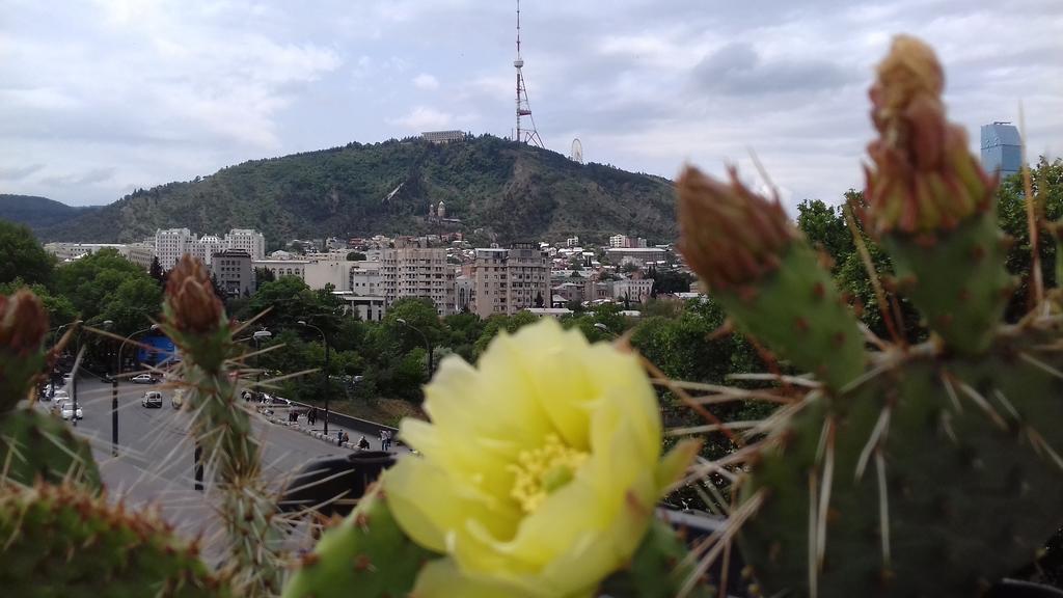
**Depth of the green cactus plant at (225, 428) minus depth of the yellow cactus flower at (532, 467) (centimetres)? Tell me briefly.**
By about 16.3cm.

**What's the camera's distance to the cactus bud at (919, 147) (centimetres)? Tell me briefly.**
Estimated at 31.0cm.

**Along the viewing direction, how far away is the spot at (5, 314) (centimetres)? Tell me briefly.**
It's 40.8cm away.

**Depth of the spot at (635, 477) from the viewer (centimetres)? Tell me briefly.**
It's roughly 30.3cm from the lens.

**Tell me the distance from the viewpoint to the spot at (490, 416). Report lengths in centimetres. Tell me briefly.**
Somewhere near 31.9cm.

**Estimate depth: the spot at (823, 357). Report lengths in centimetres. Tell me briefly.**
Estimated at 32.5cm.

**What's the 3D distance the green cactus plant at (225, 428) to the spot at (823, 357) (centimetres)? Tell me briefly.**
Roughly 23.4cm.

